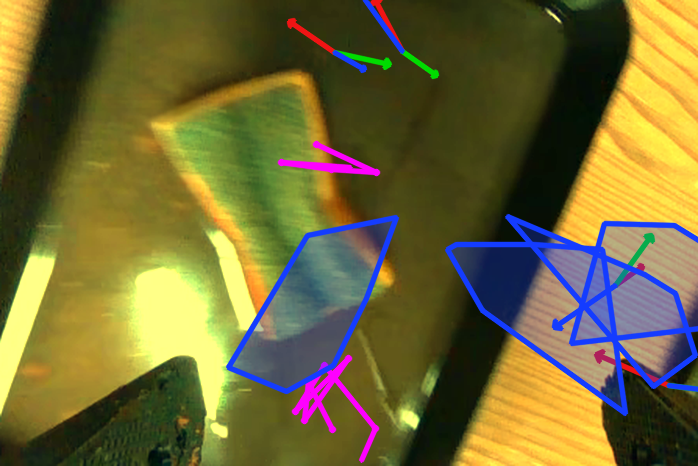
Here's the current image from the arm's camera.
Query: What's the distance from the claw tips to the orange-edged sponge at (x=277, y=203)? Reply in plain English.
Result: About 10.3 centimeters from the orange-edged sponge at (x=277, y=203).
